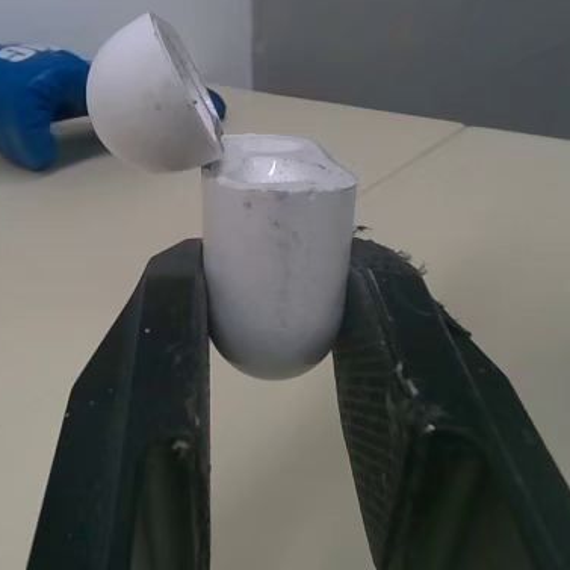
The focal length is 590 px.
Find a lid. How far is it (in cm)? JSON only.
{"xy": [153, 115], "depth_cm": 7.3}
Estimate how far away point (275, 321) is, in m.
0.075
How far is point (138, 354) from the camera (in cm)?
6.6
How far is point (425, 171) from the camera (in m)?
0.492
